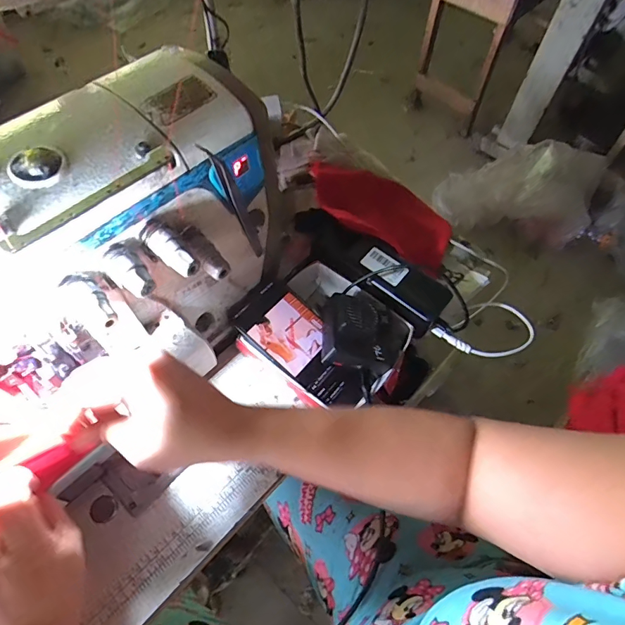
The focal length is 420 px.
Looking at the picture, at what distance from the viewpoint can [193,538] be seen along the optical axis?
373mm

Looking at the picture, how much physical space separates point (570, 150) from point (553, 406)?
83.4cm

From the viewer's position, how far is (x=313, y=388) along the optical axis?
0.438m

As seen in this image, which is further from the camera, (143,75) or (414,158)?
(414,158)

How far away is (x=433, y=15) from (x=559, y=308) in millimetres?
1243

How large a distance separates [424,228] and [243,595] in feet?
3.086

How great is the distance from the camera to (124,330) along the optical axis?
32.6 centimetres

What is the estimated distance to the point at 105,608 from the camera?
0.338m

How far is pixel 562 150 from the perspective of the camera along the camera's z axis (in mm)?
1430

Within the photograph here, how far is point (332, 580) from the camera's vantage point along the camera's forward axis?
18.65 inches

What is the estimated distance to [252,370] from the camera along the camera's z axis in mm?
466

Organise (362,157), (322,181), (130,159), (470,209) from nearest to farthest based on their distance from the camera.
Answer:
(130,159) < (322,181) < (362,157) < (470,209)

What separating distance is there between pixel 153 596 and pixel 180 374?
230 mm

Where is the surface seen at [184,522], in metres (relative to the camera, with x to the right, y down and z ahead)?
(-0.122, 0.202, 0.380)

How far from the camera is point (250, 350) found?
44.9cm

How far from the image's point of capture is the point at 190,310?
0.400 m

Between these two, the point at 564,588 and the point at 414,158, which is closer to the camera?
the point at 564,588

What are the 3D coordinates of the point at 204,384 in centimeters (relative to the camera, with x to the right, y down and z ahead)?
(-7.7, 5.3, 29.3)

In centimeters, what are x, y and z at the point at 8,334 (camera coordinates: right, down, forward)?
(-19.6, 1.5, 26.6)

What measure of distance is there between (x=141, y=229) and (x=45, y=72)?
2365 mm

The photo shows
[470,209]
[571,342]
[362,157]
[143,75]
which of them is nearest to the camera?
[143,75]

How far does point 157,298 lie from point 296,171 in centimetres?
32.1

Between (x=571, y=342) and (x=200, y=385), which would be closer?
(x=200, y=385)
